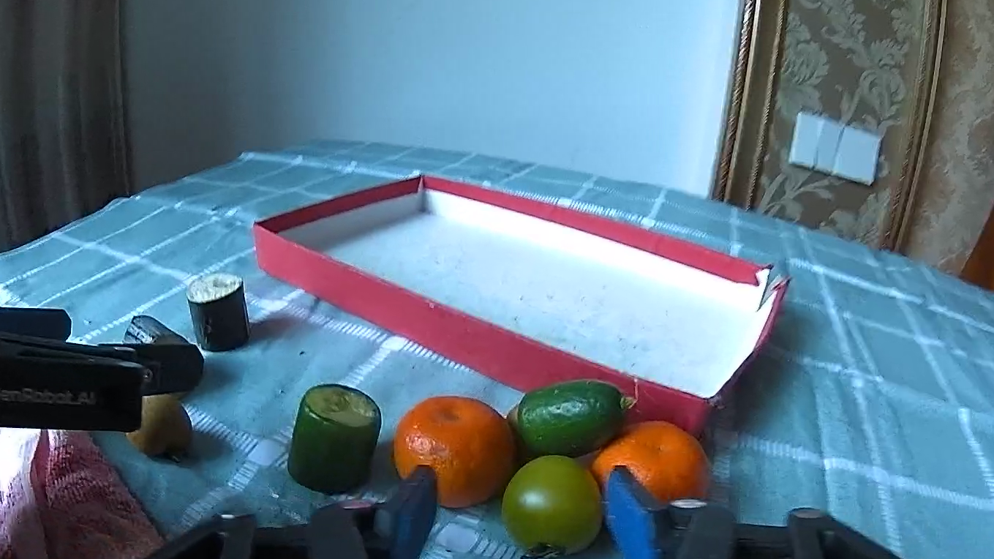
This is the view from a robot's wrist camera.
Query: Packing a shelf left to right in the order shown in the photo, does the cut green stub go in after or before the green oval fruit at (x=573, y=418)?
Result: before
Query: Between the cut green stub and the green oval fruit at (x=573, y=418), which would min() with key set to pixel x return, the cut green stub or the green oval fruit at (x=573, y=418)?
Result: the cut green stub
